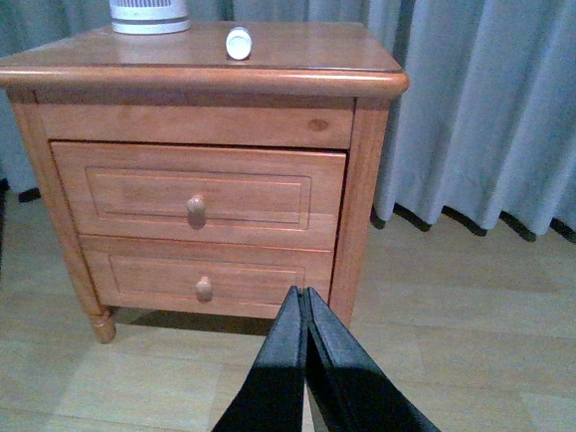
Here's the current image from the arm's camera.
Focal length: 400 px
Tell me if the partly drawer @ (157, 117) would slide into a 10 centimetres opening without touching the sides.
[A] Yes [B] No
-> A
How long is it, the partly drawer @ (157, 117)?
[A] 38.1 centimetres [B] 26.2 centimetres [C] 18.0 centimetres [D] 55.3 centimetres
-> A
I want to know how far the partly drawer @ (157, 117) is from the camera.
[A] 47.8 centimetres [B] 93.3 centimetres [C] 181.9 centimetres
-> A
